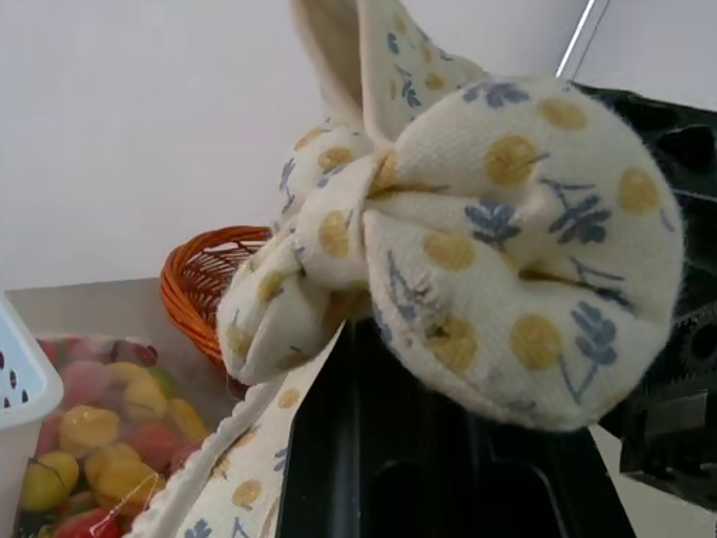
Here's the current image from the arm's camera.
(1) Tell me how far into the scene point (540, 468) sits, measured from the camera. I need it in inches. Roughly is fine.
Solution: 2 in.
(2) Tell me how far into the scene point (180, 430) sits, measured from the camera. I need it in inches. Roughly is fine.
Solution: 14 in.
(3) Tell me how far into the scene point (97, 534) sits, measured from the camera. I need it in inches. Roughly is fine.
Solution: 11 in.
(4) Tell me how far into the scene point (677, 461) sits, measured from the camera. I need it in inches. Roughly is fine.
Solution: 4 in.
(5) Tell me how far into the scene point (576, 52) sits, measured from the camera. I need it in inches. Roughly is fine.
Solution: 35 in.
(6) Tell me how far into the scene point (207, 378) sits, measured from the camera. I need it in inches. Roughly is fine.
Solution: 19 in.
